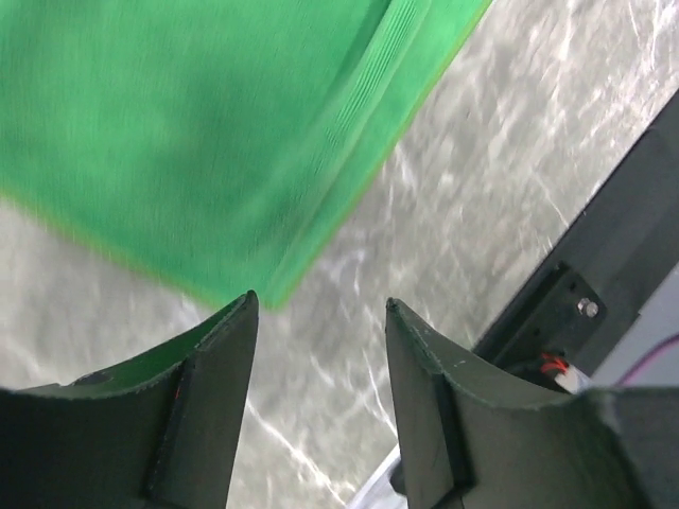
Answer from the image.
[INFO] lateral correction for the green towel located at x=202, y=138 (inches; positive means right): -2.1
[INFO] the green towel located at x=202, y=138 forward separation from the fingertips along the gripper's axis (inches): 2.8
